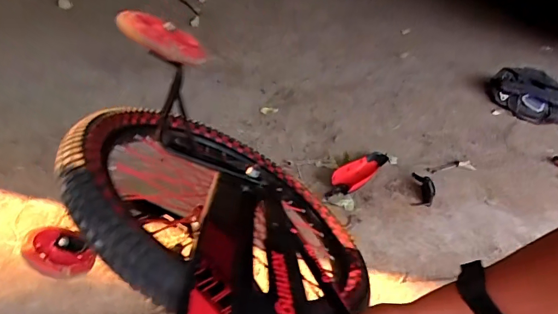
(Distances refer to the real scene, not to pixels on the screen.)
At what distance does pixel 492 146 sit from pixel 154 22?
131.4 cm

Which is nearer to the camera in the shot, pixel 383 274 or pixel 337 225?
pixel 337 225

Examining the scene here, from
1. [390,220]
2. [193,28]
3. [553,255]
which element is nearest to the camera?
[553,255]

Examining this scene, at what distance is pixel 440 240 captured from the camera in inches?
44.53

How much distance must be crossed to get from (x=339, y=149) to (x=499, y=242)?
546 millimetres

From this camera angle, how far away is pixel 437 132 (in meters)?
1.49

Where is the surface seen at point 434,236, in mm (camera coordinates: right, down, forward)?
(418, 214, 1139)

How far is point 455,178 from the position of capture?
1311 mm

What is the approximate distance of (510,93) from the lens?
61.09 inches

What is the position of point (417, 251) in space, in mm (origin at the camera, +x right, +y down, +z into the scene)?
(357, 244, 1097)

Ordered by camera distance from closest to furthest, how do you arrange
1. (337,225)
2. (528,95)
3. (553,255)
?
(553,255)
(337,225)
(528,95)

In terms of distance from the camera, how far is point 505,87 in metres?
1.55

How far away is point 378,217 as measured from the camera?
1178 millimetres

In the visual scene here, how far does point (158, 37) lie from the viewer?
0.48m

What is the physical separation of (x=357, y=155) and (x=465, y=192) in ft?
1.13

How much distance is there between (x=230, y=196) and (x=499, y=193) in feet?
3.32

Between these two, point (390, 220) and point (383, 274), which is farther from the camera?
point (390, 220)

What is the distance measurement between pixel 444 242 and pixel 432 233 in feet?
0.12

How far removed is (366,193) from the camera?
4.149ft

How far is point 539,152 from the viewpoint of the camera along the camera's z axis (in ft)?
4.66

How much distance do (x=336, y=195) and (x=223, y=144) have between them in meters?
0.50

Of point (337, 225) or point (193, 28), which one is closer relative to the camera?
point (337, 225)

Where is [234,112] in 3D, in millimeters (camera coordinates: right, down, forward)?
(-166, -164, 1579)
